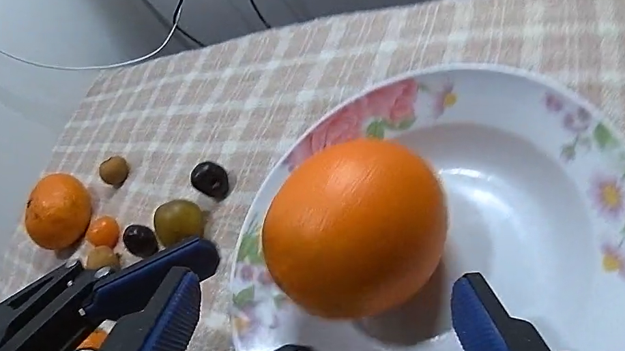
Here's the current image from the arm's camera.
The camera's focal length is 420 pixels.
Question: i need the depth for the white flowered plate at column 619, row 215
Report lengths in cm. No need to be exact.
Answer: 12 cm.

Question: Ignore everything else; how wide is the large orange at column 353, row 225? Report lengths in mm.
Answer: 62 mm.

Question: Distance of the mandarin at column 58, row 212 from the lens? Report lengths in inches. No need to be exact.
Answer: 12 in.

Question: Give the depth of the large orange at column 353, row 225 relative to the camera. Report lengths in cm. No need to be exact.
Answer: 13 cm.

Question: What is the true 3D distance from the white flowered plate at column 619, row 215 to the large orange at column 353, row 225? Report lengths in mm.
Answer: 97 mm.

